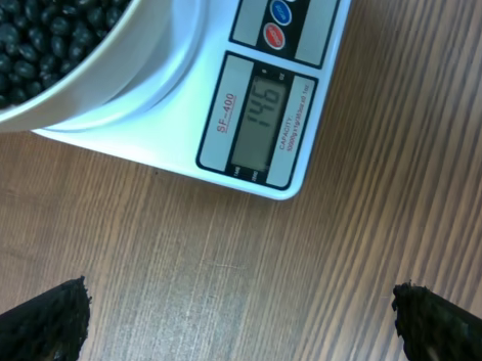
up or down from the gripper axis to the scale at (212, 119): up
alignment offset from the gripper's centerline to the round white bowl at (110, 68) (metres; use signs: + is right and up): [-0.048, 0.058]
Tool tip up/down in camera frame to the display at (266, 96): up
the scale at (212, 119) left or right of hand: left
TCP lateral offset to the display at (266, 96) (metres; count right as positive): 0.009
